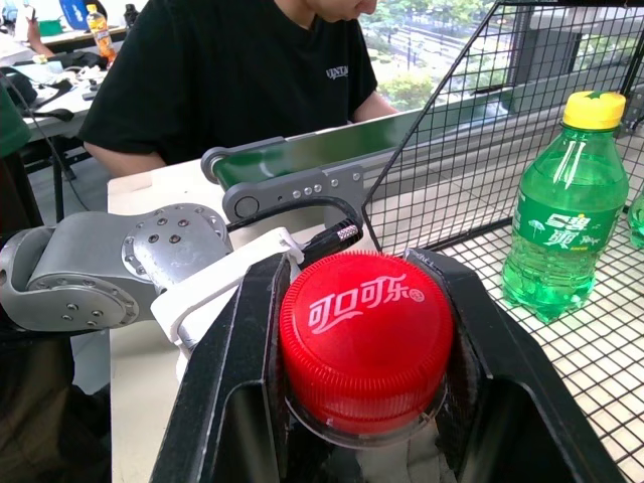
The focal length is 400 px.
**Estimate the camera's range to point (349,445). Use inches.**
2.8in

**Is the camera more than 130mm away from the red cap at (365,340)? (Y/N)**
N

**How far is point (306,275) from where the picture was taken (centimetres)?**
7.7cm

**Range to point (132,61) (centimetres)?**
60.9cm

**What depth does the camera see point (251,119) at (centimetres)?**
71.9cm

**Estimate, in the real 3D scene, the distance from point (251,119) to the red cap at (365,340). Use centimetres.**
70.6cm

